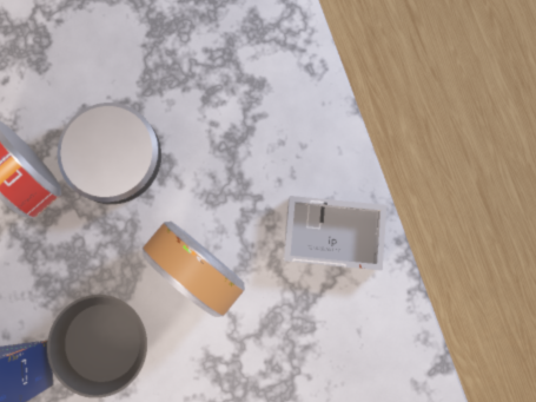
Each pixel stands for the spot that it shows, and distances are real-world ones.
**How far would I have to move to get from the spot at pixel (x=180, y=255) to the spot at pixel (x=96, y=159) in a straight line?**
121 mm

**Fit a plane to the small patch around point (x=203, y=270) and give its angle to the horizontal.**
12 degrees

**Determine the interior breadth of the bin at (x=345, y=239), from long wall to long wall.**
45 mm

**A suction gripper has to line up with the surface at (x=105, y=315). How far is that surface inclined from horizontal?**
0 degrees

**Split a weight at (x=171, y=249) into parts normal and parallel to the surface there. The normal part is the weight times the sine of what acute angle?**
61 degrees

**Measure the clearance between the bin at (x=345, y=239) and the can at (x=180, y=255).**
38 mm

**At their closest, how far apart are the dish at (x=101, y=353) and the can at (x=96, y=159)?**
76 mm

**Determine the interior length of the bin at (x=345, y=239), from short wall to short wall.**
72 mm

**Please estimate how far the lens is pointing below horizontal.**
85 degrees

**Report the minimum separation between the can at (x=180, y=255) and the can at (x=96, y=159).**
37 mm

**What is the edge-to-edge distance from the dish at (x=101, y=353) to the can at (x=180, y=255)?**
40 mm

